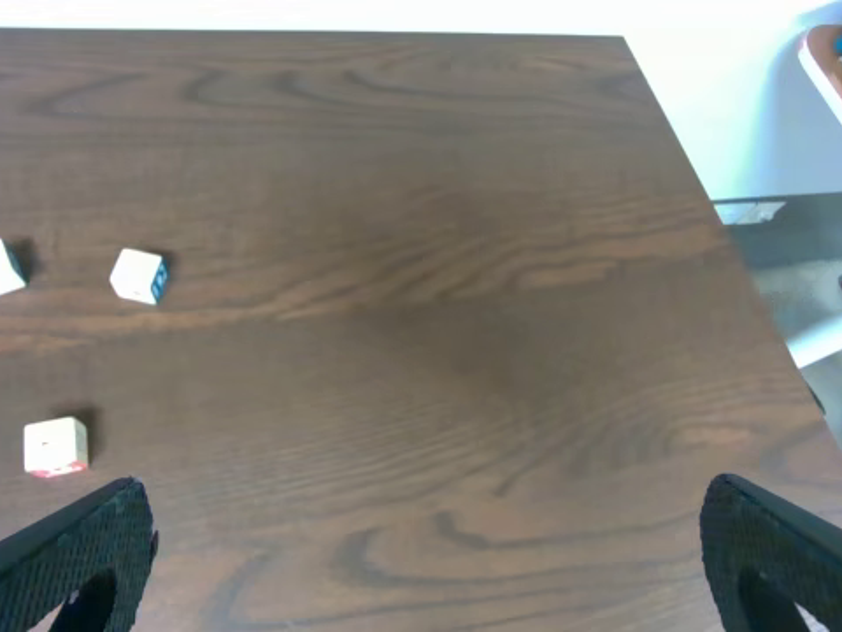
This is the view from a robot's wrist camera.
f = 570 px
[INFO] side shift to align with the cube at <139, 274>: left by 21.8 cm
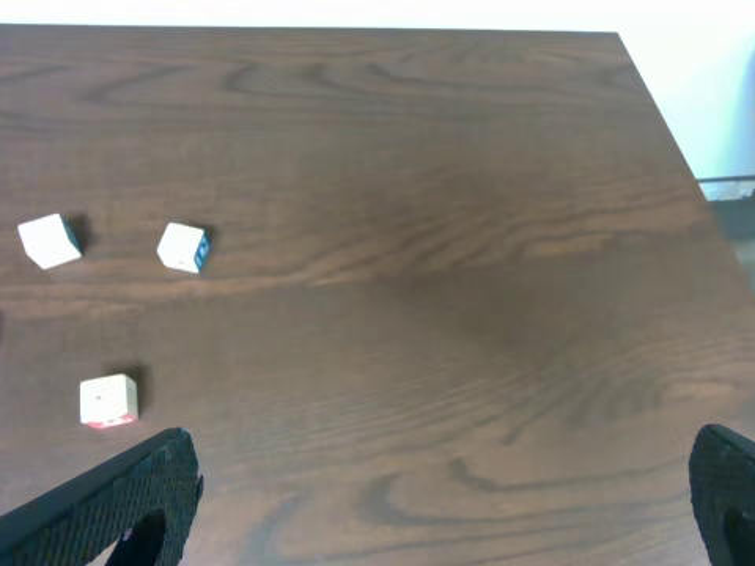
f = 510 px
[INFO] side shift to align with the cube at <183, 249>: left by 22.1 cm
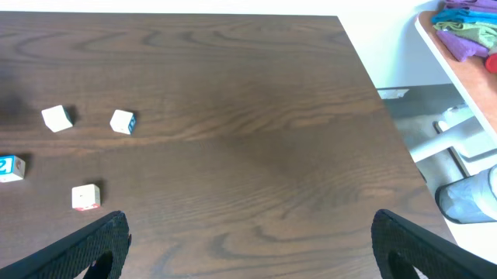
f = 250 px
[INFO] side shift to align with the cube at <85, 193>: left by 24.5 cm
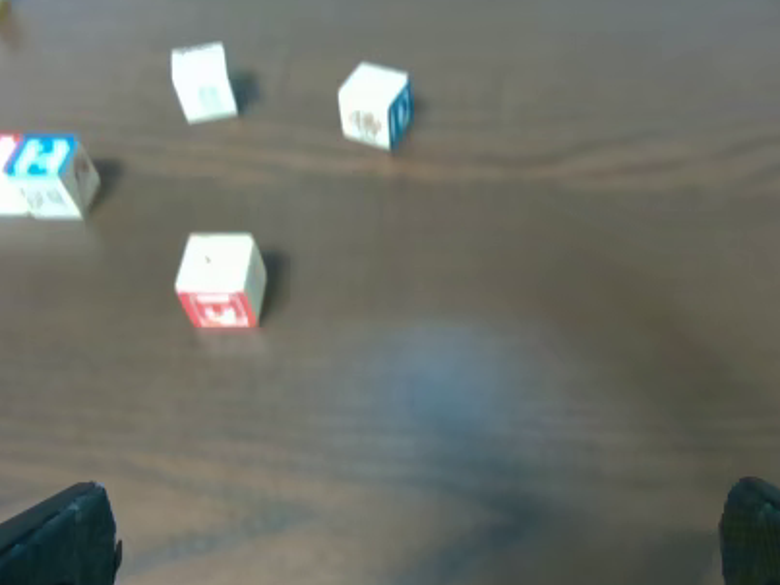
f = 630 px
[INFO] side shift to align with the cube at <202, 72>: left by 12.0 cm
